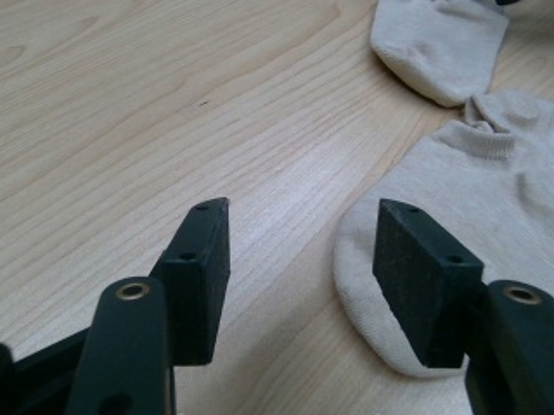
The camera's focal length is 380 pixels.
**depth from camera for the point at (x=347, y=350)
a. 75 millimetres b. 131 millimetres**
b

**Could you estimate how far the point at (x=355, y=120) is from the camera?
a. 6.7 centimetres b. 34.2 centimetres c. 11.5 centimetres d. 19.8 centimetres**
d

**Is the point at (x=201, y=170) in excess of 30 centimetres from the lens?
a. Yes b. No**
b

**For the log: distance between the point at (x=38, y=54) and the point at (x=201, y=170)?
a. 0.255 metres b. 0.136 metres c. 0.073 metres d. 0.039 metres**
b

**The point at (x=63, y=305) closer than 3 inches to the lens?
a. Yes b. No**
b

